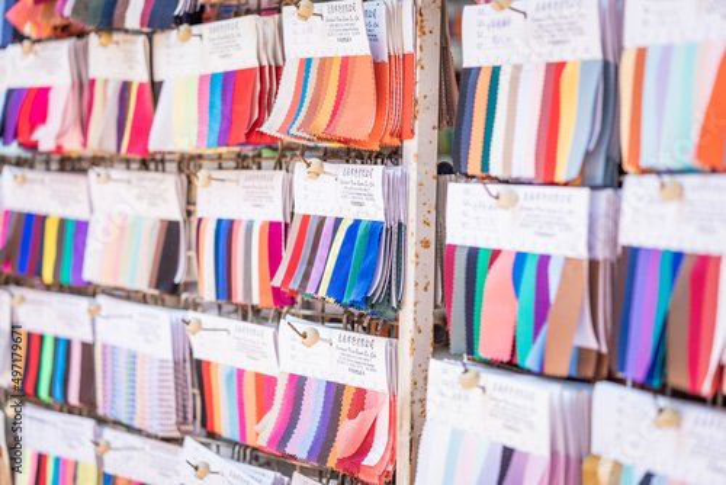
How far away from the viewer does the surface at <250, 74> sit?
Approximately 1097 mm.
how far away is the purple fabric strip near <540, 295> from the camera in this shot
Approximately 915 mm.
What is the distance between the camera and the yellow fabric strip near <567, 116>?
899 mm.
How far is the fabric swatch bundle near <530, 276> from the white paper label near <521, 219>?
Looks like 50 mm.
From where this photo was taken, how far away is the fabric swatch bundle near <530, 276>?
The depth is 919 mm.
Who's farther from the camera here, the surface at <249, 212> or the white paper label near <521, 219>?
Probably the surface at <249, 212>.
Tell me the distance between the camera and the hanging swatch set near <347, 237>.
The depth is 1038 mm.
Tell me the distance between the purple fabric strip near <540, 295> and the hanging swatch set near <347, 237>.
Somewhere around 216 mm.
